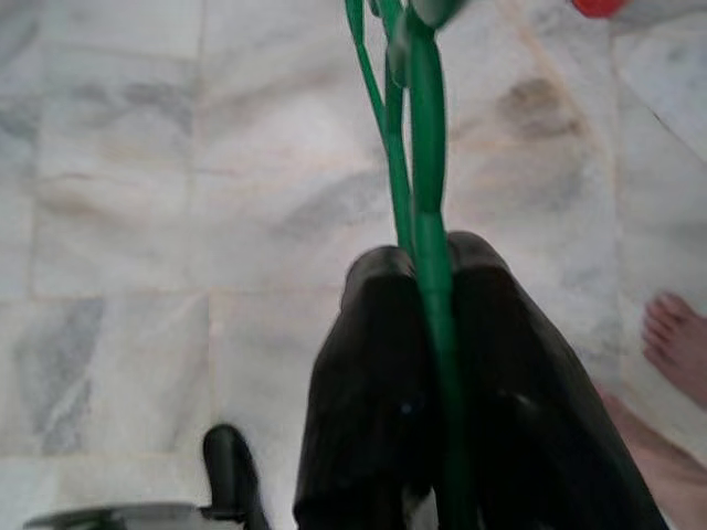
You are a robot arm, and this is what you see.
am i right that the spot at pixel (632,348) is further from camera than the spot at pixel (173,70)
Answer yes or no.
no
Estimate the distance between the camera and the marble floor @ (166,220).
718 millimetres
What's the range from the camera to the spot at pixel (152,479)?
666 millimetres
